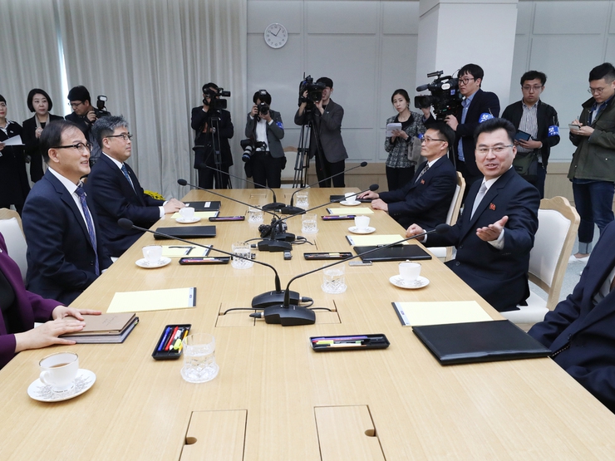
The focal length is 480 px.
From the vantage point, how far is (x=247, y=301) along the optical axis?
5.24 ft

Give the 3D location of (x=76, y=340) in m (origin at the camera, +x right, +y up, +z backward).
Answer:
(-0.63, -0.30, -1.30)

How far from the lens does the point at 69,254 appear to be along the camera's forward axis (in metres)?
2.17

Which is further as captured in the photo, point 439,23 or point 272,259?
point 439,23

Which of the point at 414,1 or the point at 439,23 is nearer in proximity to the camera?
the point at 439,23

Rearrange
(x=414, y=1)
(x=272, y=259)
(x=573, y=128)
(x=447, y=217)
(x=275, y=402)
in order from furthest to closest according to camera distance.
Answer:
1. (x=414, y=1)
2. (x=573, y=128)
3. (x=447, y=217)
4. (x=272, y=259)
5. (x=275, y=402)

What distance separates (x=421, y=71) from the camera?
206 inches

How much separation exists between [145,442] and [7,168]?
4993mm

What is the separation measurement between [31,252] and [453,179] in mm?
2472

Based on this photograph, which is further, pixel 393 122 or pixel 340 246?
pixel 393 122

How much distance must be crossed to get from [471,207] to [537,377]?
1531 mm

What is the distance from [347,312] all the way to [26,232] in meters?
1.44

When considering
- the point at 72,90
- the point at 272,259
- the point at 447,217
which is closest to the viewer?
the point at 272,259

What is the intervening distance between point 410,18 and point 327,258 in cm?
490

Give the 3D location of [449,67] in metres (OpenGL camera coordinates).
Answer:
(1.39, 1.60, -4.74)

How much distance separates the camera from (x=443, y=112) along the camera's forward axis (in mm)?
4197

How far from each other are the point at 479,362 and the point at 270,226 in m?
1.38

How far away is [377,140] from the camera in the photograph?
6272mm

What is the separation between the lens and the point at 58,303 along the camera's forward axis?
5.43ft

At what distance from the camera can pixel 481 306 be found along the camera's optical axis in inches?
60.7

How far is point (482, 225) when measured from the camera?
2340 mm

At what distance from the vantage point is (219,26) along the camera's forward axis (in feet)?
19.0

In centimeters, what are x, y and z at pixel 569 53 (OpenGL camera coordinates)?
(321, 217, -597)
